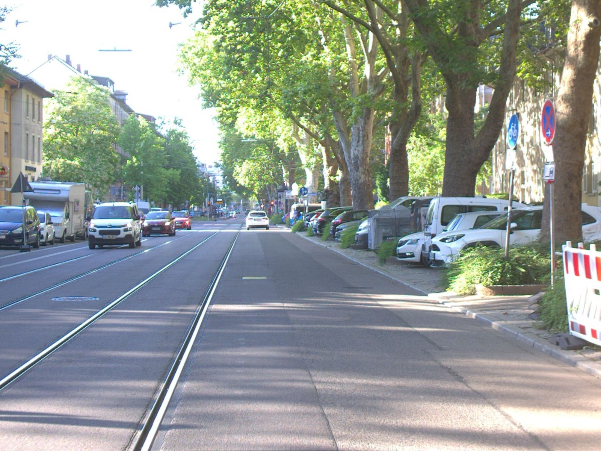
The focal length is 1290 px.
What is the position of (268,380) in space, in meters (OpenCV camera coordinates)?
(-0.28, 1.35, 11.31)

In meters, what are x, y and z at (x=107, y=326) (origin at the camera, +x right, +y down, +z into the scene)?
(-2.49, 1.29, 16.54)

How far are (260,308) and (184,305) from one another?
138 cm

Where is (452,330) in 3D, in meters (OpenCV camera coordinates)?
(1.96, 1.35, 16.65)

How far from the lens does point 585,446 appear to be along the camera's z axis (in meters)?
8.54

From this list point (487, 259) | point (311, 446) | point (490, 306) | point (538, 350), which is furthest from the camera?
point (487, 259)

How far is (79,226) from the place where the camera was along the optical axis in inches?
2469

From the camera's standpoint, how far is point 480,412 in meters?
10.00

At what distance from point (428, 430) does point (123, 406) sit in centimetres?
247

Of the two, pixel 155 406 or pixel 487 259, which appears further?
pixel 487 259

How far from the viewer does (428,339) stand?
1543cm

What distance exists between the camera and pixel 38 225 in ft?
157

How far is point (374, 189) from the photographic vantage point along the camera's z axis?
62591 mm

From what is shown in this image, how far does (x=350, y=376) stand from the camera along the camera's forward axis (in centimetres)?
1184

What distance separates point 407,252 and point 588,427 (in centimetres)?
2386

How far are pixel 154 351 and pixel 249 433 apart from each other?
5.04 metres

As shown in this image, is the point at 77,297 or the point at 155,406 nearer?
the point at 155,406

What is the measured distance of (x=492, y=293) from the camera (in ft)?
71.9

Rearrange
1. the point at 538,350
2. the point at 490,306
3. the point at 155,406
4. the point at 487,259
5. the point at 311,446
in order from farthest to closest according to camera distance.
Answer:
the point at 487,259
the point at 490,306
the point at 538,350
the point at 155,406
the point at 311,446

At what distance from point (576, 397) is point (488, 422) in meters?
1.86

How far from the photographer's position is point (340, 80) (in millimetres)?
63026

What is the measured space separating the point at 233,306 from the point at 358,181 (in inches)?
2196
